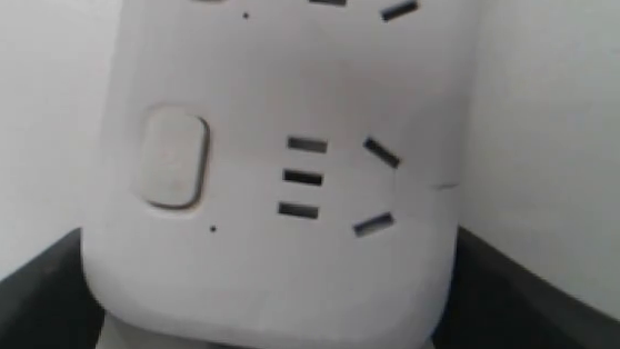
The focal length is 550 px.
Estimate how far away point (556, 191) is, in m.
0.13
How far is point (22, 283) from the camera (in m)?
0.09
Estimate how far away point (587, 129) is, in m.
0.13
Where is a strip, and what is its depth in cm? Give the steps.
Pixel: (276, 267)
Endpoints: (106, 98), (462, 136)
Apparent size = √((462 - 106)² + (136 - 98)²) = 358 px
Physical size ≈ 6.6 cm
Distance from the camera = focal length × physical size / apparent size = 550 × 6.6 / 358 = 10.1 cm
